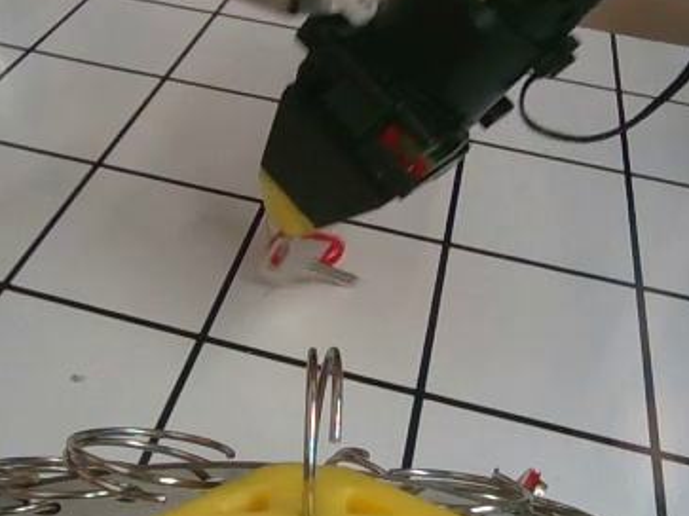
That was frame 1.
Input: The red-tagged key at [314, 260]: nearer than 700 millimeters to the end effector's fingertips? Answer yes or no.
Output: yes
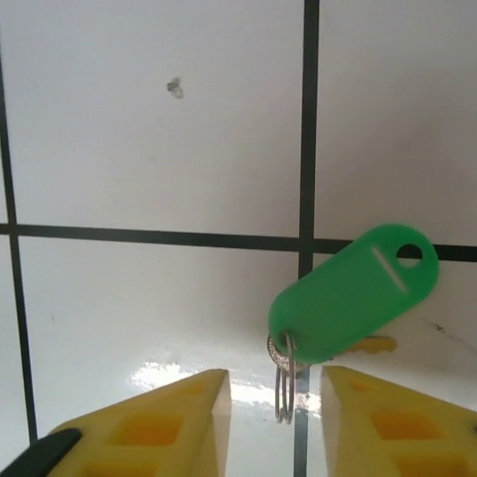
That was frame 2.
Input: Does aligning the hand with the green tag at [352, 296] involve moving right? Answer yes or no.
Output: yes
